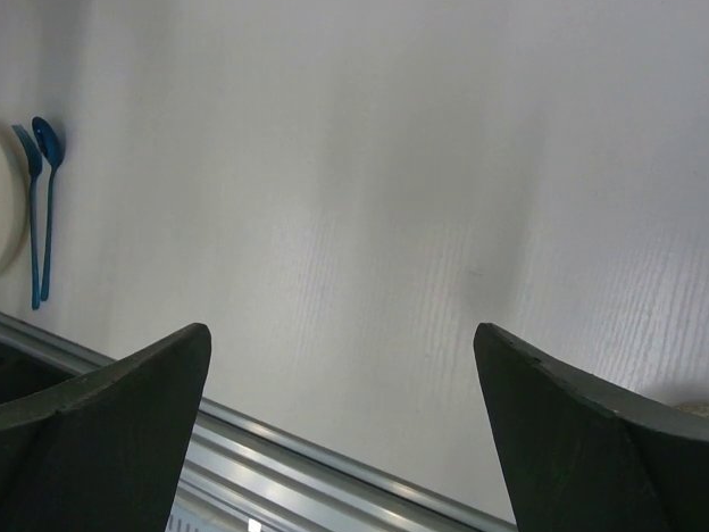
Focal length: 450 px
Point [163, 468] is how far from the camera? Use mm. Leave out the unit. 110
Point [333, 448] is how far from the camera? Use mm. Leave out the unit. 375
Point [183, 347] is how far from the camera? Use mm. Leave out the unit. 124
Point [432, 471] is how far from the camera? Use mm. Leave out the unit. 341
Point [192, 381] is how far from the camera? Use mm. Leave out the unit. 131
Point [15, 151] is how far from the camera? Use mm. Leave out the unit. 525
